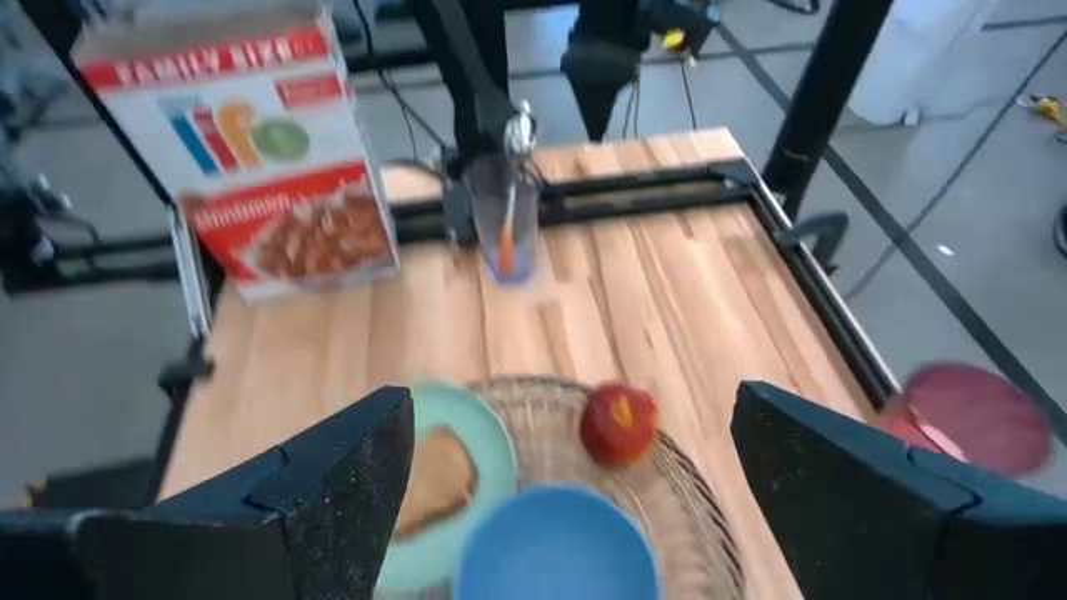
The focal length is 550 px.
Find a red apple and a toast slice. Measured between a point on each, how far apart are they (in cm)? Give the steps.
Red apple: pixel (621, 414), depth ≈ 46.5 cm
Toast slice: pixel (442, 484), depth ≈ 49.6 cm
Difference in the image plane ≈ 17.2 cm
Depth difference = 49.6 − 46.5 = 3.1 cm
Straight-line distance = √(difference in the image plane² + depth difference²) = √(17.2² + 3.1²) = 17.5 cm
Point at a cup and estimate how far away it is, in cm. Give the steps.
Location: (494, 177)
Opposite edges: (495, 155), (523, 281)
Span in pixels = √((523 − 495)² + (281 − 155)²) = 129 px
True span ≈ 15.7 cm
Depth = focal length × true span / span in pixels = 550 × 15.7 / 129 = 66.9 cm
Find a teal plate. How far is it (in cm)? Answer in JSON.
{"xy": [420, 564], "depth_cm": 45.5}
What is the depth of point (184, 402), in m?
0.592
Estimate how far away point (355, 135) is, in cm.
54.4
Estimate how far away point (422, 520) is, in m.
0.476
